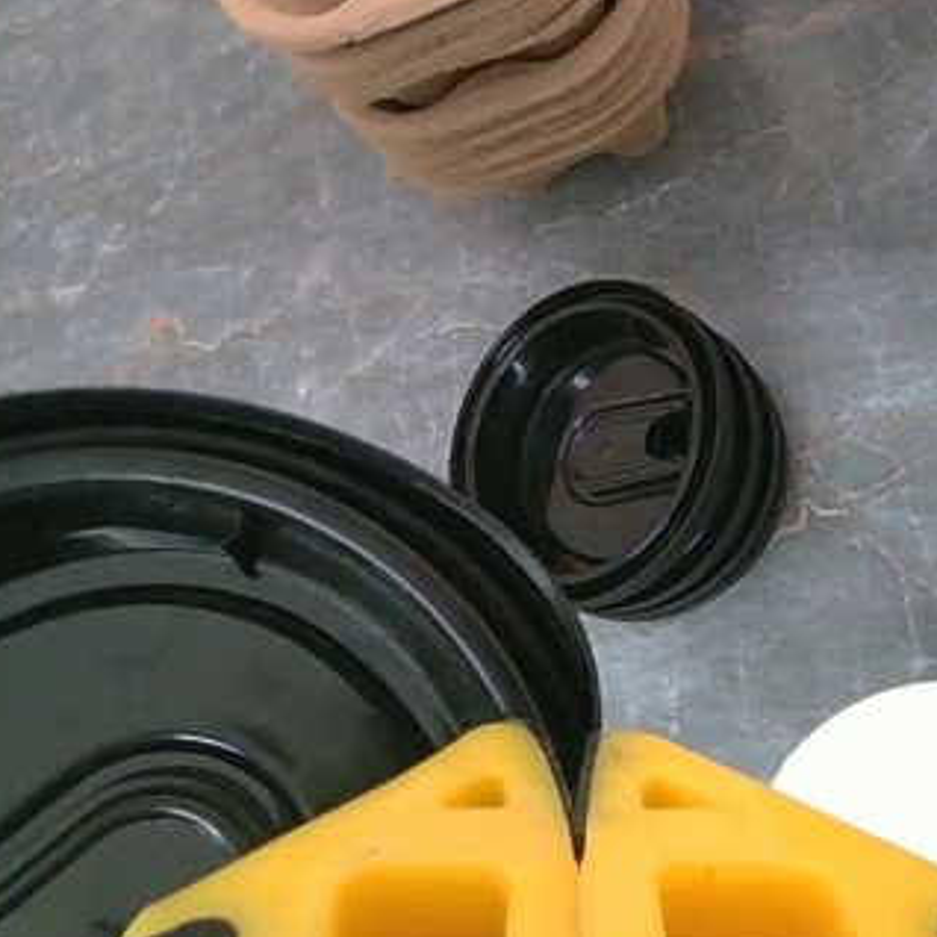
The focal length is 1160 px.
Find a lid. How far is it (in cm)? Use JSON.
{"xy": [617, 431], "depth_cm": 31.9}
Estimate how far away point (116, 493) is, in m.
0.110
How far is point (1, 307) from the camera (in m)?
0.505
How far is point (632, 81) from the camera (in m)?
0.323
